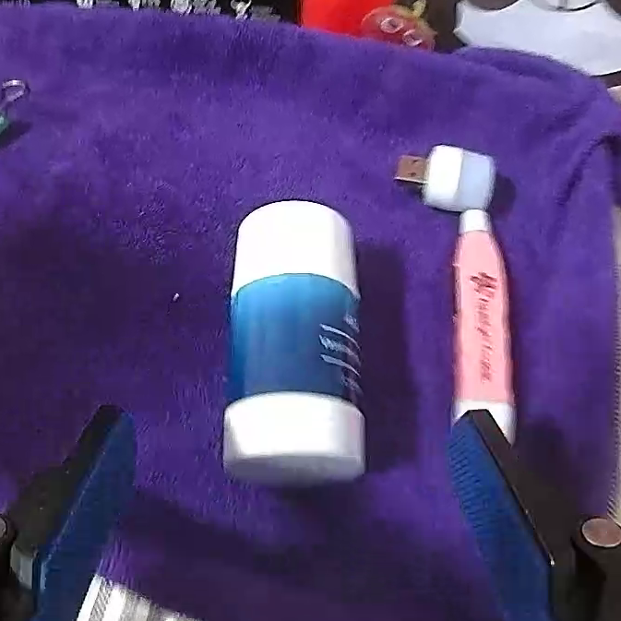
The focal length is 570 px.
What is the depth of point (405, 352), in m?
0.17
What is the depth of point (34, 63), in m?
0.26
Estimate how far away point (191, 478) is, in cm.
15.3
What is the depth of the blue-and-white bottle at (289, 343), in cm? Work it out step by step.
Actual span ≈ 3.4 cm
Endpoints: (230, 343), (358, 343)
Apparent span = 358 - 230 = 128 px
Distance = focal length * actual span / apparent span = 570 * 3.4 / 128 = 15.1 cm
